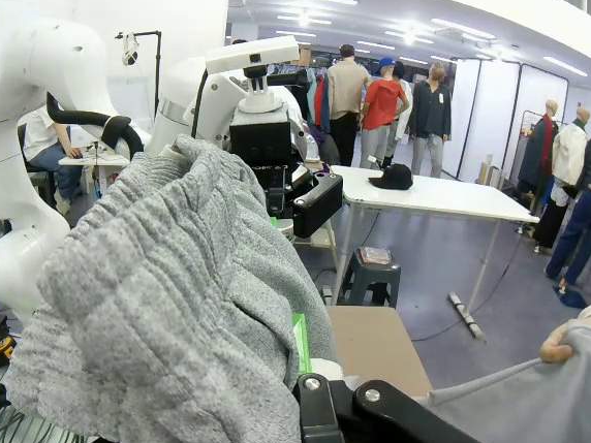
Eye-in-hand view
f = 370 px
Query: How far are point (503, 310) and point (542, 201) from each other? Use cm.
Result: approximately 191 cm
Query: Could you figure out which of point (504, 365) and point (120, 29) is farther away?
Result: point (120, 29)
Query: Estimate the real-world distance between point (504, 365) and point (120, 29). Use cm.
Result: approximately 459 cm
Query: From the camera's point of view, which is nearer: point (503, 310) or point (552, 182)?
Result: point (503, 310)
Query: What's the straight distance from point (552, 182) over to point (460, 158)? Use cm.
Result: approximately 245 cm
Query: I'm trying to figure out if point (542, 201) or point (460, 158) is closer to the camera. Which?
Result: point (542, 201)
